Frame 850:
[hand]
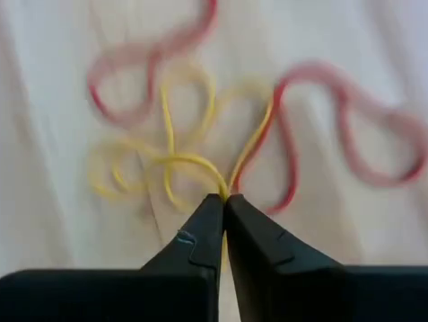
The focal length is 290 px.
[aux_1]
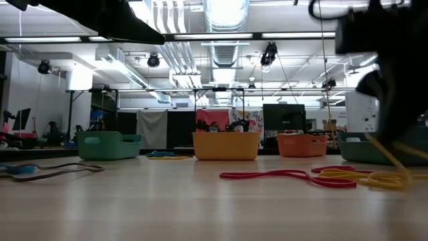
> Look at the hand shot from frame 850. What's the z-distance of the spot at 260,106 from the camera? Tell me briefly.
About 0.146 m from the camera.
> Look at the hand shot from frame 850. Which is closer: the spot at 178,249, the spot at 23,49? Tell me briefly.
The spot at 178,249, it seems.
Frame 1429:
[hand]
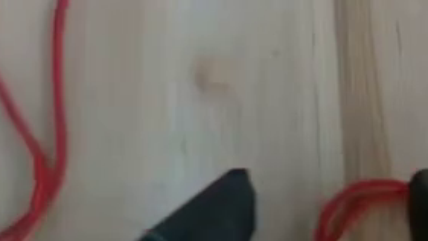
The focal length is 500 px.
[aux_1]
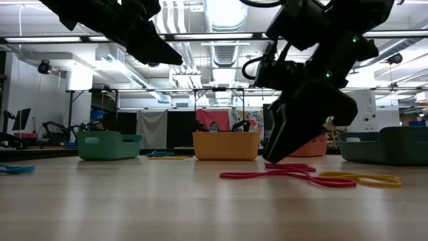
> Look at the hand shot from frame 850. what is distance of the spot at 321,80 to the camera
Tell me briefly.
0.147 m or so.
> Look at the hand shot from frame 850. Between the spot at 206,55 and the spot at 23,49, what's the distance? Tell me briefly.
Roughly 0.096 m.
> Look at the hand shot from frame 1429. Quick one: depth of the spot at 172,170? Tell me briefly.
0.124 m.
